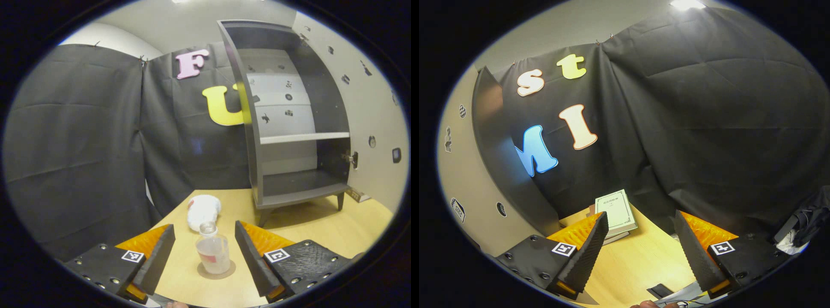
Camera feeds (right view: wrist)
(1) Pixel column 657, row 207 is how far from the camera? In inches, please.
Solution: Around 36.8 inches
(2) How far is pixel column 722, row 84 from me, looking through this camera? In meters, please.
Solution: Around 0.395 meters
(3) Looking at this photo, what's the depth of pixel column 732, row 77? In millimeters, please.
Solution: Around 346 millimeters
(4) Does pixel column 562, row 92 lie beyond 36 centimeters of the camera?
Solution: Yep
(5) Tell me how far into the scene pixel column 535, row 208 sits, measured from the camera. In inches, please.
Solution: Around 16.5 inches
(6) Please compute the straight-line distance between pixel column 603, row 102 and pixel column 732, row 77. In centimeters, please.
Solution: Around 78.3 centimeters
